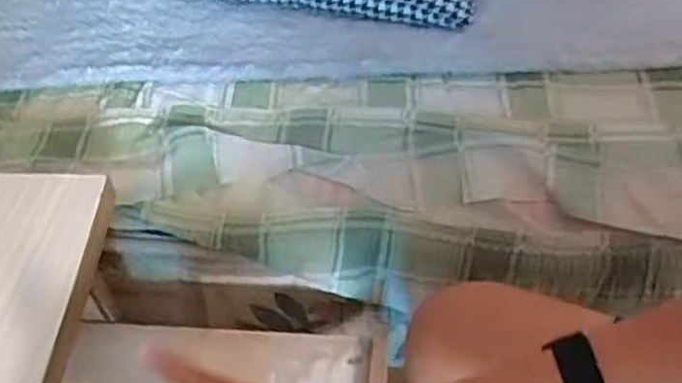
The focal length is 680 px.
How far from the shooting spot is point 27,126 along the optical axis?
2.630ft

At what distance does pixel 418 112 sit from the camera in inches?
30.10

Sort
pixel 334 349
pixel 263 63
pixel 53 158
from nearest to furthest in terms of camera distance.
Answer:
pixel 334 349 < pixel 53 158 < pixel 263 63

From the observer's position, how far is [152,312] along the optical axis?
2.704 feet

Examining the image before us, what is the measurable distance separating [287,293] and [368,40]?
0.324 metres

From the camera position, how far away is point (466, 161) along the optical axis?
0.705 metres

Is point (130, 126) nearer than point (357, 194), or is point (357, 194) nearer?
point (357, 194)

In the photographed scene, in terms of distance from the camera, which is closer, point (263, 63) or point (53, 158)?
point (53, 158)

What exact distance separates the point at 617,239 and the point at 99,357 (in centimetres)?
52.7

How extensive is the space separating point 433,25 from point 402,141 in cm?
19.6

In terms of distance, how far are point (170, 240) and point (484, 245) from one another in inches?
12.90

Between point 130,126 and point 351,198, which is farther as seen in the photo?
point 130,126

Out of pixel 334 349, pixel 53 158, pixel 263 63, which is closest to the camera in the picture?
pixel 334 349

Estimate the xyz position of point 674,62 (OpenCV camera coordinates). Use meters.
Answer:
(0.393, -0.152, 0.793)

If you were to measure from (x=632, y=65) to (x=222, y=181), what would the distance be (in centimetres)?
49.5

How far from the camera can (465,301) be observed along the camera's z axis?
0.562 meters

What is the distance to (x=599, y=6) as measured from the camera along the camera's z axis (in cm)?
85.9

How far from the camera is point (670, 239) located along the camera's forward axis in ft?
2.200

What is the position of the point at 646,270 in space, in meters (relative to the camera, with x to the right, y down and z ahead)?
(0.305, 0.078, 0.692)

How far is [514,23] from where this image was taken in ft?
2.761

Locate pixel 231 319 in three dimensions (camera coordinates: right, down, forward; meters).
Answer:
(-0.130, 0.150, 0.832)

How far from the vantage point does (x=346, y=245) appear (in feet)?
2.322

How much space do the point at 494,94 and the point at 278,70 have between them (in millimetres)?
260
